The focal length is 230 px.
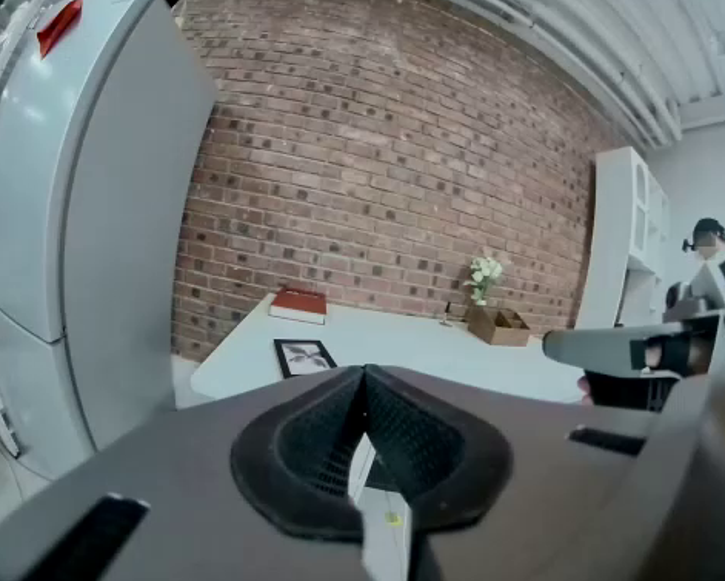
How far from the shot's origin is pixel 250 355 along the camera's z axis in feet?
1.398

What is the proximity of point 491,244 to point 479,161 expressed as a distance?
396mm

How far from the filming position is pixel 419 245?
3.072 ft

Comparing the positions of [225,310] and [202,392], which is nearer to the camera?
[202,392]

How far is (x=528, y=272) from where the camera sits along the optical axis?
1.073m

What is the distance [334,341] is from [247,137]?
815mm

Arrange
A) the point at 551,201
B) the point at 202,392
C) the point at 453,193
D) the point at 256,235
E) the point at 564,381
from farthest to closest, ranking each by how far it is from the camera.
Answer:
the point at 551,201
the point at 453,193
the point at 256,235
the point at 564,381
the point at 202,392

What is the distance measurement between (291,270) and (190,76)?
30.01 inches

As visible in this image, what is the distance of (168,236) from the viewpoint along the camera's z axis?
2.109 feet

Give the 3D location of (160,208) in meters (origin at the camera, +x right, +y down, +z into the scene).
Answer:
(-0.633, -0.235, 0.560)

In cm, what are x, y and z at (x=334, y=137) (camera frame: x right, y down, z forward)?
(-11.0, -59.0, 78.1)

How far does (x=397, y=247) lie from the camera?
3.027 ft

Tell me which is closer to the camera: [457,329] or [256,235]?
[256,235]

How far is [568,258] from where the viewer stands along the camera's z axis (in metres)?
1.119

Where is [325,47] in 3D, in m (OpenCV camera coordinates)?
(-0.162, -1.030, 0.667)

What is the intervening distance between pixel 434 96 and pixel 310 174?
2.220ft

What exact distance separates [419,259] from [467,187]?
0.399 m

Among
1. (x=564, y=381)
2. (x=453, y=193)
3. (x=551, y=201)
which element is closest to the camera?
(x=564, y=381)

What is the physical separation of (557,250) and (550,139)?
64.8cm

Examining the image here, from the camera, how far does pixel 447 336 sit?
81.6cm

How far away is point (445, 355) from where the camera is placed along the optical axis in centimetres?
64.9

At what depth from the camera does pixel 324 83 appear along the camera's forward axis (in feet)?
2.347

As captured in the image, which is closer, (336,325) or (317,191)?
(336,325)
